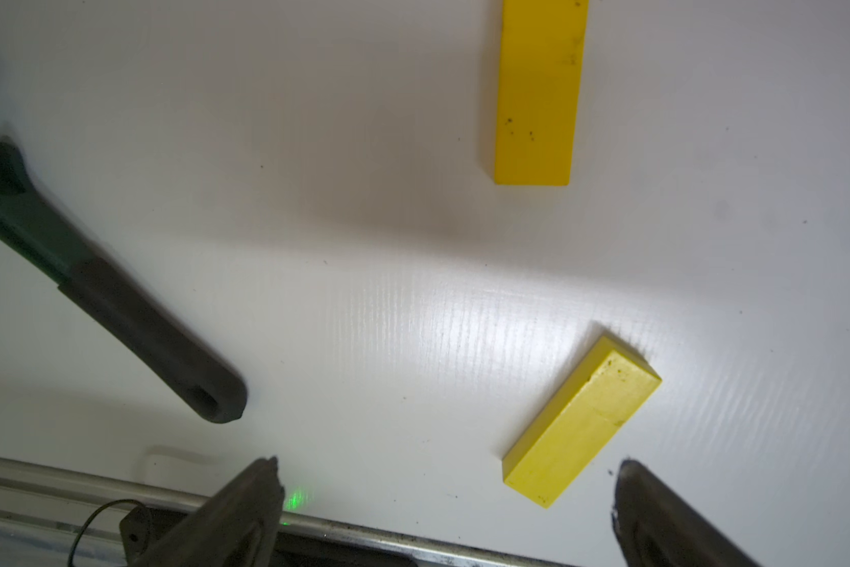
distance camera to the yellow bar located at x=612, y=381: 157 mm
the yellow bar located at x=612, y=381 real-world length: 89 mm
